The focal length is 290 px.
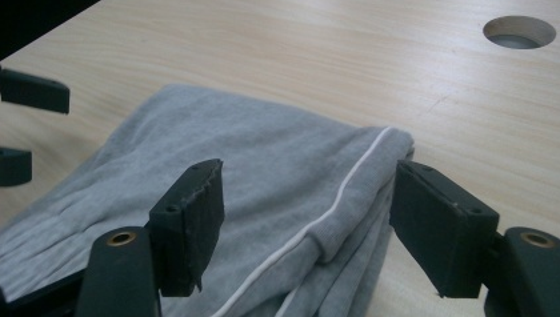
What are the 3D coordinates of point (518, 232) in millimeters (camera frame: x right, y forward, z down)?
(53, 64, 16)

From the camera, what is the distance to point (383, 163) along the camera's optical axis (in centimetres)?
17.5

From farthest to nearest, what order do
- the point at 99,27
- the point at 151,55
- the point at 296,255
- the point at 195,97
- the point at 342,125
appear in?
the point at 99,27 → the point at 151,55 → the point at 195,97 → the point at 342,125 → the point at 296,255

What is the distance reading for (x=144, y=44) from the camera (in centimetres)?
34.3

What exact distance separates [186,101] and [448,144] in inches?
8.04

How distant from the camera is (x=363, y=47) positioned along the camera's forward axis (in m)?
0.27

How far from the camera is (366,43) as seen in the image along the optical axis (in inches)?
10.62

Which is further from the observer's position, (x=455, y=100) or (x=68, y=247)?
(x=455, y=100)

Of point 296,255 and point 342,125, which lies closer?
point 296,255

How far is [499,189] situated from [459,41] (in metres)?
0.15

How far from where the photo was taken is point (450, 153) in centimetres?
18.6

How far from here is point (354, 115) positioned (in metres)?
0.22

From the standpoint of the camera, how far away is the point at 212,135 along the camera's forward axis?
0.715 feet

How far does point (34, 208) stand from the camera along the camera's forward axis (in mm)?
213

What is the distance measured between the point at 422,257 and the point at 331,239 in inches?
2.92

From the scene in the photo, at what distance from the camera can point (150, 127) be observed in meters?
0.24

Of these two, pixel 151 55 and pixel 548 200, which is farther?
pixel 151 55

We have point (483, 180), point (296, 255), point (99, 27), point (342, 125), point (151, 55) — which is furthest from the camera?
point (99, 27)

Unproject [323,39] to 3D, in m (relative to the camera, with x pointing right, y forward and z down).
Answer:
(0.043, 0.286, -0.118)

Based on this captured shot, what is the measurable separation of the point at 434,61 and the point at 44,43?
1.584 feet

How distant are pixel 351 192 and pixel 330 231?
1.06 inches

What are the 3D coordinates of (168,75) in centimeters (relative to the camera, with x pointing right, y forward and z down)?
(-11.4, 29.6, -8.5)

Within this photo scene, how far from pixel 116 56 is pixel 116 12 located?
0.12 metres
